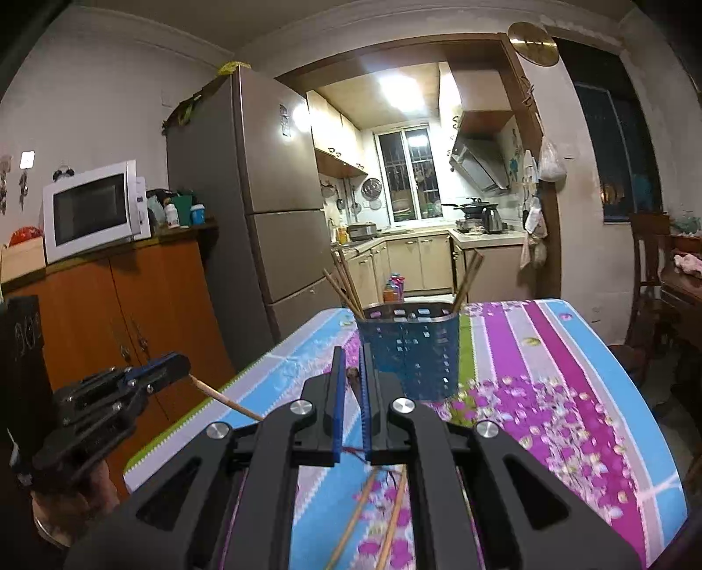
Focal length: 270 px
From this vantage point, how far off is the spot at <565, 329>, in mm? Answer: 458 mm.
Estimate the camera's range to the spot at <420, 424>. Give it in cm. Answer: 7.1 cm.
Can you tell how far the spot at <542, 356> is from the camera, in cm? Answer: 40.3 cm.
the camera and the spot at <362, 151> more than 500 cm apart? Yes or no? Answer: No.
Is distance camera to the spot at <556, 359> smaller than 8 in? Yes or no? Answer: No.
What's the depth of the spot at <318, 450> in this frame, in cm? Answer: 6.6 cm.
